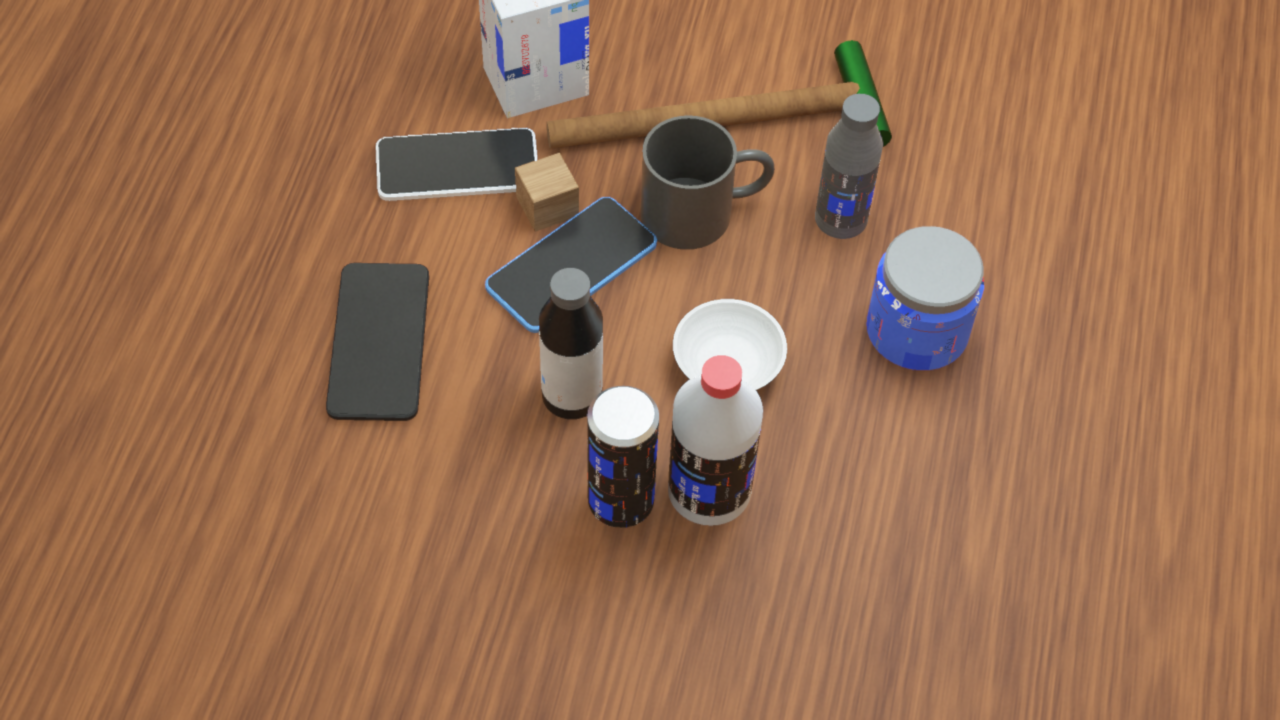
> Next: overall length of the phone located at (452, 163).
0.14m
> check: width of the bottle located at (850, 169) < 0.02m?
No
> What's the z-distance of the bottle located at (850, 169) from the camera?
1.57m
